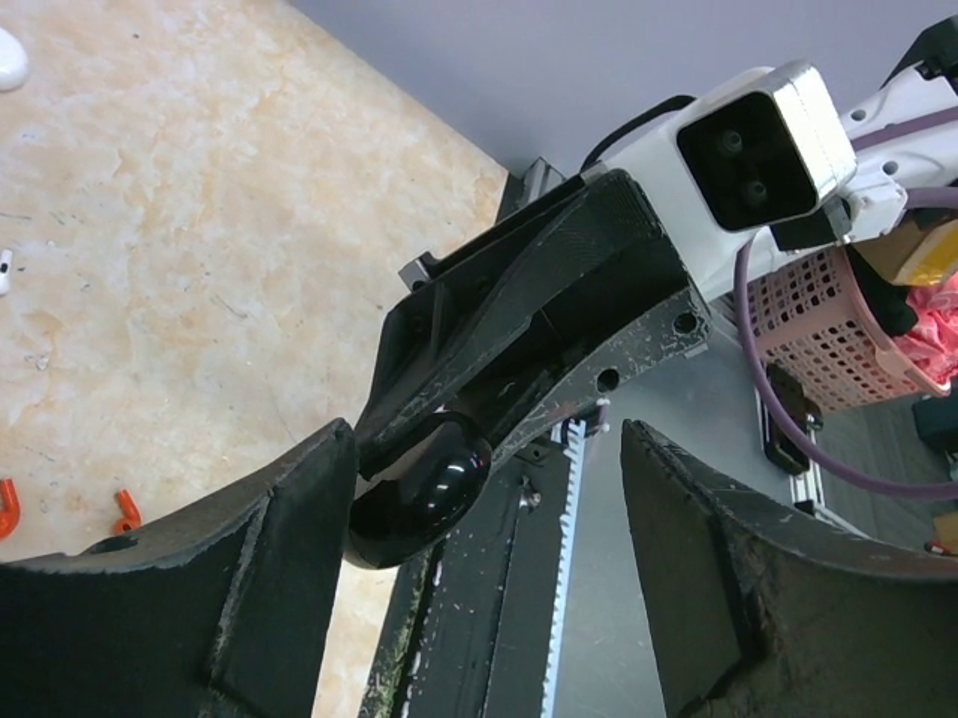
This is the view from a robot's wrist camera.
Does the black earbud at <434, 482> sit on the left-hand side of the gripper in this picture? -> yes
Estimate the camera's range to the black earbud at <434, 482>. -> approximately 5.7 inches
